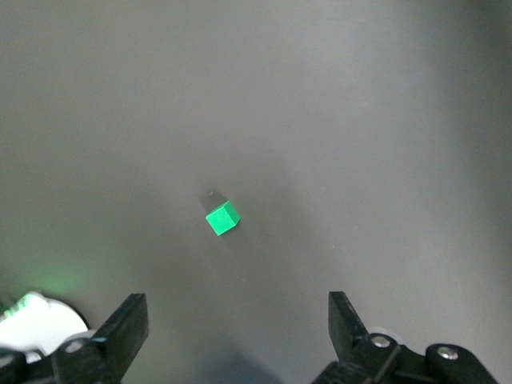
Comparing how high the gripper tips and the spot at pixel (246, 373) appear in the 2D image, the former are higher.
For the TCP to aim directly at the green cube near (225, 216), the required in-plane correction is 42 mm to the left and 2 mm up.
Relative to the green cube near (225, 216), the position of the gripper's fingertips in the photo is lower.
